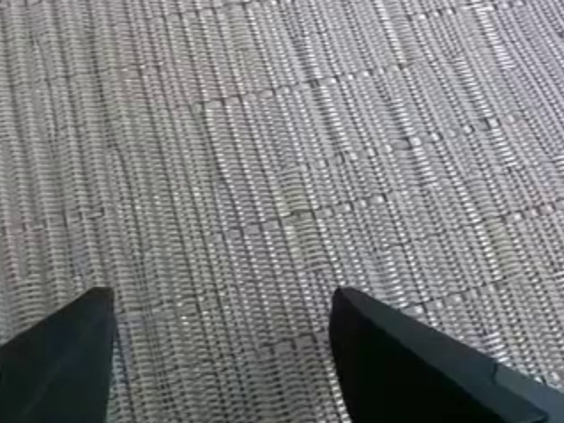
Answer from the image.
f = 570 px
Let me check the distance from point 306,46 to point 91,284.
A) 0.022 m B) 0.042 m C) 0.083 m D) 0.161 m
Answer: C) 0.083 m
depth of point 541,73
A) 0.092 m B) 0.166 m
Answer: B) 0.166 m
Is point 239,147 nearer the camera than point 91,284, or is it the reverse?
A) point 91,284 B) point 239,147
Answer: A) point 91,284
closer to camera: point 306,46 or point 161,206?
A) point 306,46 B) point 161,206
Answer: B) point 161,206
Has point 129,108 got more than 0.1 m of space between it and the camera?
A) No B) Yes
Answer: B) Yes
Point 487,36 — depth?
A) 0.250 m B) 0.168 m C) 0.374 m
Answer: B) 0.168 m
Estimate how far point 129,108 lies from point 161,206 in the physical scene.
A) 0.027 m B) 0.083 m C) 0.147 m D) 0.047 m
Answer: A) 0.027 m
